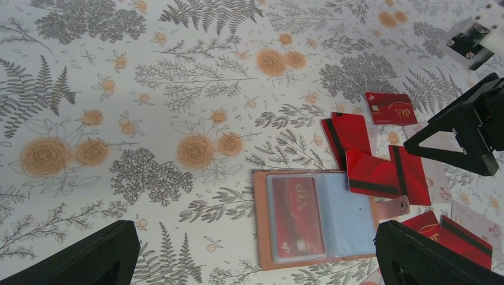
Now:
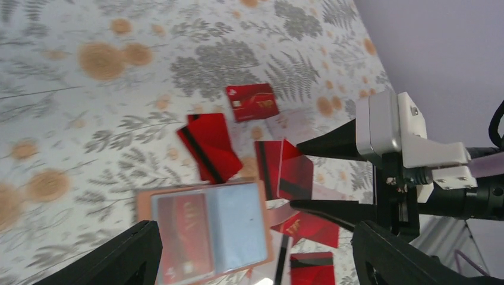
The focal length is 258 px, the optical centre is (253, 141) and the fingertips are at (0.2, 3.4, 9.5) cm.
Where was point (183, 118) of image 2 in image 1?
[328, 113]
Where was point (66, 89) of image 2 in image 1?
[248, 79]
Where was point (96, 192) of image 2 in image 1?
[259, 157]
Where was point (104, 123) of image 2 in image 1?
[269, 107]
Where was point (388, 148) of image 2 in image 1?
out of view
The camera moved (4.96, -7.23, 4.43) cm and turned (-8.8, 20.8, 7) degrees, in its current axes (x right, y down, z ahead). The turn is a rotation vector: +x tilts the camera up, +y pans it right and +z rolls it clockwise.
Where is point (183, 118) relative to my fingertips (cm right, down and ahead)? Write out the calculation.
Match in image 1: (328, 113)
Lens distortion: small
Corrected for the turn = (328, 113) rotated by (8.8, -20.8, -7) degrees = (227, 70)
Disparity in y = 70 − 118 = -48 px
Pixels from centre = 70 − 141 = -71 px
Depth = (focal length × move down − pixels from centre × move ahead) ÷ disparity = (258 × (-7.23) − (-71) × 4.43) ÷ (-48) = (-1865.34 − (-314.53)) ÷ (-48) = -1550.81 ÷ (-48) = 32.3 cm
Right of the camera = (x − centre x) × depth ÷ focal length = (183 − 253) × 32.3 ÷ 258 = -8.8 cm
Down from the camera = (y − centre y) × depth ÷ focal length = (118 − 141) × 32.3 ÷ 258 = -2.9 cm
Offset = (right, down, depth) − fingertips = (-8.8, -2.9, 32.3) − (0.2, 3.4, 9.5) = (-9.0, -6.3, 22.8) cm
Between the fingers? no
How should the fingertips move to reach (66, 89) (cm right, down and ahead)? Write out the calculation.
Match in image 1: (248, 79)
Lens distortion: small
Corrected for the turn = (248, 79) rotated by (8.8, -20.8, -7) degrees = (135, 35)
Disparity in x = 135 − 66 = 69 px
Pixels from centre = 135 − 253 = -118 px
Depth = (focal length × move right − pixels from centre × move ahead) ÷ disparity = (258 × 4.96 − (-118) × 4.43) ÷ 69 = (1279.68 − (-522.74)) ÷ 69 = 1802.42 ÷ 69 = 26.1 cm
Right of the camera ≈ -19.1 cm
Down from the camera ≈ -5.4 cm
Offset = (right, down, depth) − fingertips = (-19.1, -5.4, 26.1) − (0.2, 3.4, 9.5) = (-19.3, -8.8, 16.6) cm
Between the fingers? no
